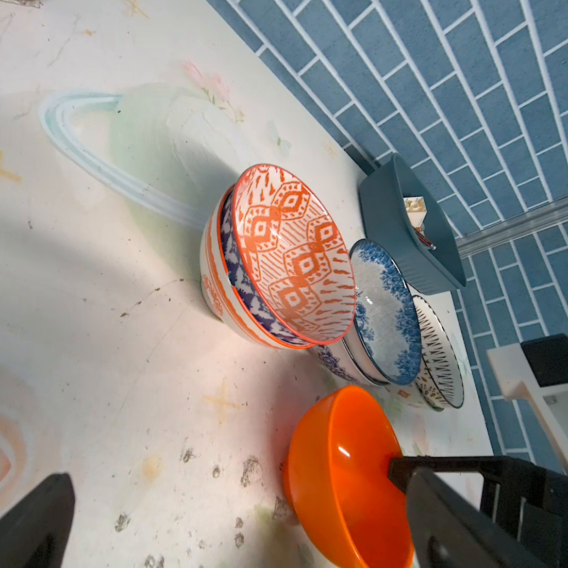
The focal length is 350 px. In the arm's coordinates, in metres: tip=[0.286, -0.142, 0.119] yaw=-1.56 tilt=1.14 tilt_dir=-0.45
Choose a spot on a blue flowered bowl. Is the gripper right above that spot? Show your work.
Blue flowered bowl: pixel (388, 330)
Going straight down, the gripper lands at: (77, 475)
Gap right in the picture ≈ 0.238 m
Gap up in the picture ≈ 0.110 m
Picture right, in the arm's axes = (cos(yaw), sin(yaw)) = (cos(-1.56), sin(-1.56)) = (0.011, -1.000)
Picture up, in the arm's axes = (-sin(yaw), cos(yaw)) = (1.000, 0.011)
Move = gap right · picture right + gap up · picture up = 0.238 · (0.011, -1.000) + 0.110 · (1.000, 0.011) = (0.113, -0.237) m
New position = tip + move = (0.286, -0.142) + (0.113, -0.237) = (0.399, -0.379) m
Length of the move = √(0.113² + (-0.237)²) = 0.263 m
Lined up (within 0.02 m)? 0.263 ≥ 0.02, so no
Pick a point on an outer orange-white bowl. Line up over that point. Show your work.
Outer orange-white bowl: pixel (223, 300)
Going straight down, the gripper lands at: (77, 475)
Gap right in the picture ≈ 0.049 m
Gap up in the picture ≈ 0.085 m
Picture right, in the arm's axes = (cos(yaw), sin(yaw)) = (cos(-1.56), sin(-1.56)) = (0.011, -1.000)
Picture up, in the arm's axes = (-sin(yaw), cos(yaw)) = (1.000, 0.011)
Move = gap right · picture right + gap up · picture up = 0.049 · (0.011, -1.000) + 0.085 · (1.000, 0.011) = (0.086, -0.048) m
New position = tip + move = (0.286, -0.142) + (0.086, -0.048) = (0.372, -0.190) m
Length of the move = √(0.086² + (-0.048)²) = 0.098 m
Lined up before moving (within 0.02 m)? 0.098 ≥ 0.02, so no
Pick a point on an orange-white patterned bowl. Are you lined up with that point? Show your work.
Orange-white patterned bowl: pixel (288, 238)
Going straight down, the gripper lands at: (77, 475)
Gap right in the picture ≈ 0.116 m
Gap up in the picture ≈ 0.157 m
Picture right, in the arm's axes = (cos(yaw), sin(yaw)) = (cos(-1.56), sin(-1.56)) = (0.011, -1.000)
Picture up, in the arm's axes = (-sin(yaw), cos(yaw)) = (1.000, 0.011)
Move = gap right · picture right + gap up · picture up = 0.116 · (0.011, -1.000) + 0.157 · (1.000, 0.011) = (0.158, -0.114) m
New position = tip + move = (0.286, -0.142) + (0.158, -0.114) = (0.444, -0.256) m
Length of the move = √(0.158² + (-0.114)²) = 0.195 m
Lined up (within 0.02 m)? 0.195 ≥ 0.02, so no
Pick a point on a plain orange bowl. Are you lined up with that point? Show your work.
Plain orange bowl: pixel (350, 435)
Going straight down, the gripper lands at: (77, 475)
Gap right in the picture ≈ 0.191 m
Gap up in the picture ≈ 0.025 m
Picture right, in the arm's axes = (cos(yaw), sin(yaw)) = (cos(-1.56), sin(-1.56)) = (0.011, -1.000)
Picture up, in the arm's axes = (-sin(yaw), cos(yaw)) = (1.000, 0.011)
Move = gap right · picture right + gap up · picture up = 0.191 · (0.011, -1.000) + 0.025 · (1.000, 0.011) = (0.027, -0.191) m
New position = tip + move = (0.286, -0.142) + (0.027, -0.191) = (0.313, -0.333) m
Length of the move = √(0.027² + (-0.191)²) = 0.193 m
Lined up (within 0.02 m)? 0.193 ≥ 0.02, so no
